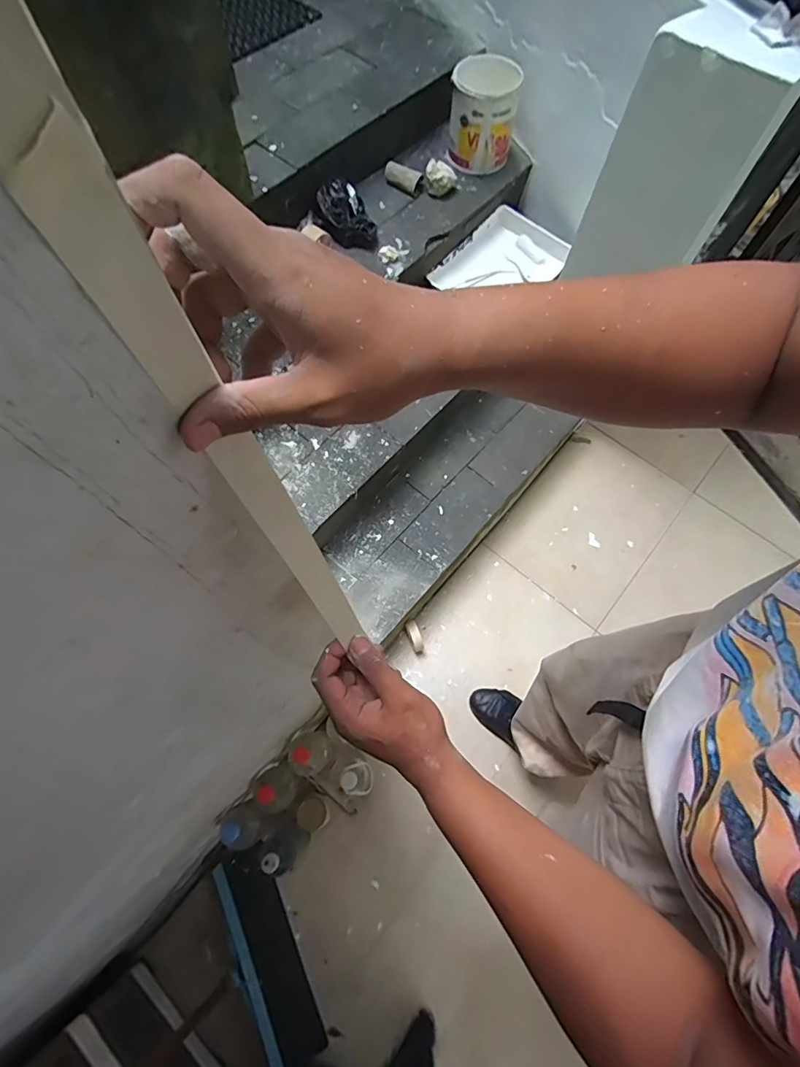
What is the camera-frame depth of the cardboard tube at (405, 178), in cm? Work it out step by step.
Edges: (384, 170), (421, 186)
Real size across the line of sight ~ 11.4 cm
Size in pixels = sqrt((421 - 384)**2 + (186 - 170)**2) = 40 px
Focal length ~ 480 px
Distance from the camera = focal length * real size / size in pixels = 480 * 11.4 / 40 = 136.8 cm
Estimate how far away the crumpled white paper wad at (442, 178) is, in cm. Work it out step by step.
Edges: (439, 159), (439, 198)
Real size across the line of sight ~ 10.9 cm
Size in pixels = 198 - 159 = 39 px
Distance from the camera = focal length * real size / size in pixels = 480 * 10.9 / 39 = 134.2 cm
